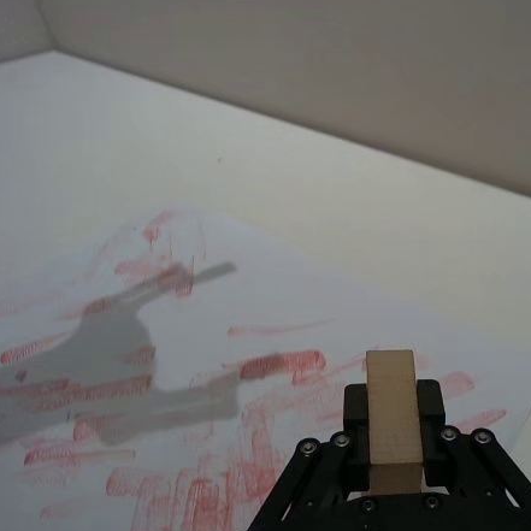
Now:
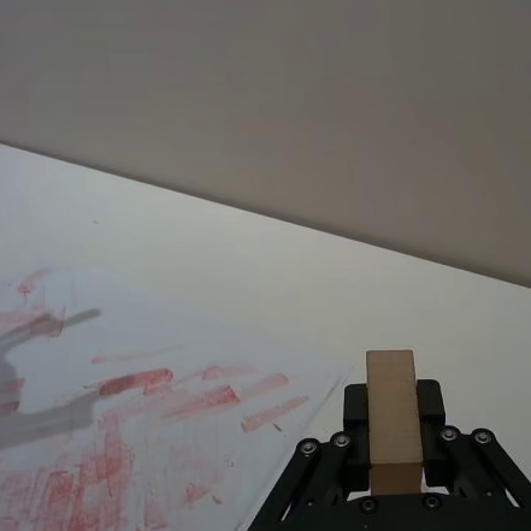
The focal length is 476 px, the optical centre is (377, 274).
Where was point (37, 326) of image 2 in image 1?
[165, 282]
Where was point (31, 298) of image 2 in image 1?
[157, 246]
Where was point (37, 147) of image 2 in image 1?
[156, 74]
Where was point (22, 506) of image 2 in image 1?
[162, 521]
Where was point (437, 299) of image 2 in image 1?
out of view
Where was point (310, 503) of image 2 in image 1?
on the gripper
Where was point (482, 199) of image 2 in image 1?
out of view
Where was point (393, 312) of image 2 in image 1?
out of view
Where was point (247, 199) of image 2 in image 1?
[390, 139]
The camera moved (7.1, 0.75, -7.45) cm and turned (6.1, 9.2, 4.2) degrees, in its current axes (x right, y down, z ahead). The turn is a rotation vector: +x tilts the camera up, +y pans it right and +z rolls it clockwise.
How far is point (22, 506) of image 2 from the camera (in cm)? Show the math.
Same point in image 1: (162, 521)
Lens distortion: small
Corrected for the turn = (162, 521) rotated by (-6.1, -9.2, -4.2) degrees = (67, 638)
Shift in y = 638 - 506 = 132 px
Pixels from centre = 638 - 274 = 364 px
Depth = (focal length * move down - pixels from centre * move ahead) / shift = (476 * 0.75 - 364 * (-7.45)) / 132 = (357 - (-2711.8)) / 132 = 3068.8 / 132 = 23.2 cm
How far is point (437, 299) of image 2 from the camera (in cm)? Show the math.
Same point in image 1: out of view, so can't triangulate
Depth by eye: about 37.5 cm
